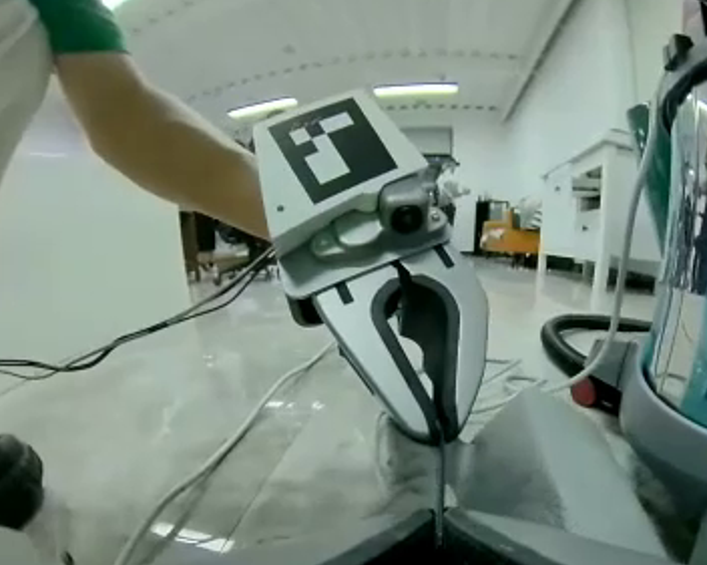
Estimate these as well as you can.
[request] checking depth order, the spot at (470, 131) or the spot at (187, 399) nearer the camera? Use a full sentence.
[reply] In the depth comparison of the spot at (470, 131) and the spot at (187, 399), the closer one is the spot at (187, 399).
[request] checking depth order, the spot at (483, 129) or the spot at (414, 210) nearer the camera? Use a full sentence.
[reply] In the depth comparison of the spot at (483, 129) and the spot at (414, 210), the closer one is the spot at (414, 210).
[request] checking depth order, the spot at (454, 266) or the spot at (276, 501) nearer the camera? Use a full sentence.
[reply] In the depth comparison of the spot at (454, 266) and the spot at (276, 501), the closer one is the spot at (454, 266).
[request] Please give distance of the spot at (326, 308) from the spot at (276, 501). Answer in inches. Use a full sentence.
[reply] A string stretched from the spot at (326, 308) to the spot at (276, 501) would measure 7.0 in.
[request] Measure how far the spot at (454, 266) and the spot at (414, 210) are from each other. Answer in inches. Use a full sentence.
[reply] Going straight from the spot at (454, 266) to the spot at (414, 210) covers 1.7 in.
